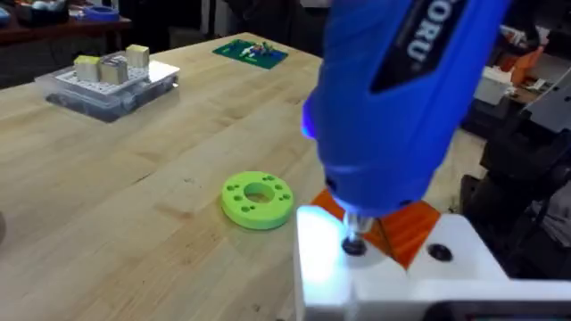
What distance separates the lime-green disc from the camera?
roughly 413 mm
